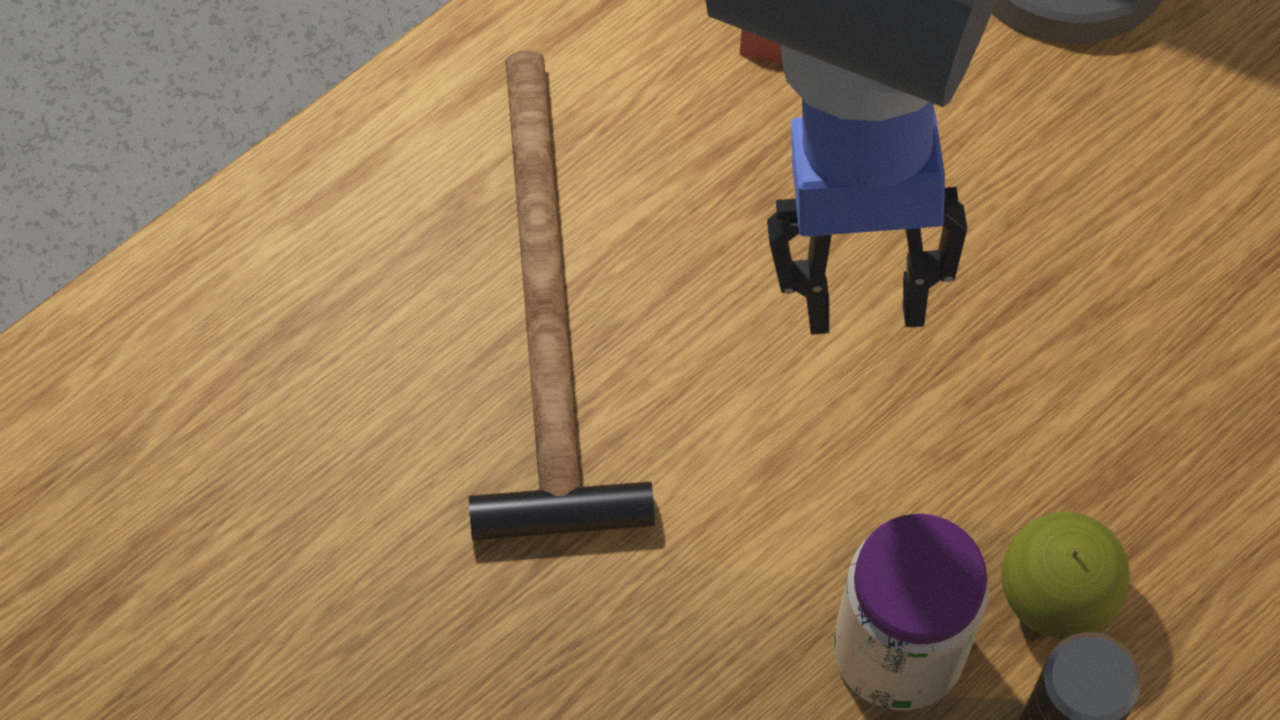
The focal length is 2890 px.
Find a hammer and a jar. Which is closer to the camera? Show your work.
Hammer: pixel (548, 348), depth: about 176.3 cm
Jar: pixel (910, 611), depth: about 158.3 cm
Comparison: 158.3 < 176.3
Closer: jar
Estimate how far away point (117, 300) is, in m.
1.80
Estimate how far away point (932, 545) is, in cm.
159.8
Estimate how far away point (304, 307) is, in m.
1.80
